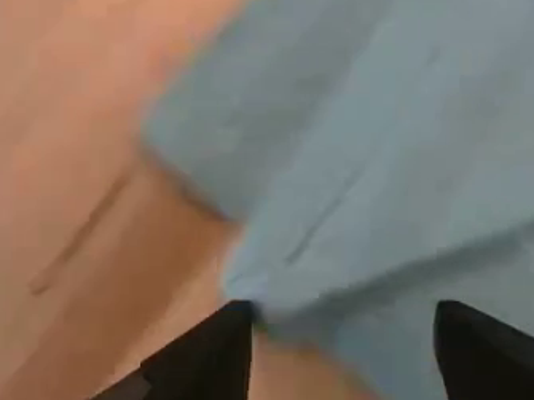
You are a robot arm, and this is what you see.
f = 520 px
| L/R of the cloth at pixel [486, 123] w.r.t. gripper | Right. |
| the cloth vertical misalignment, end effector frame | Up: 37 mm. |
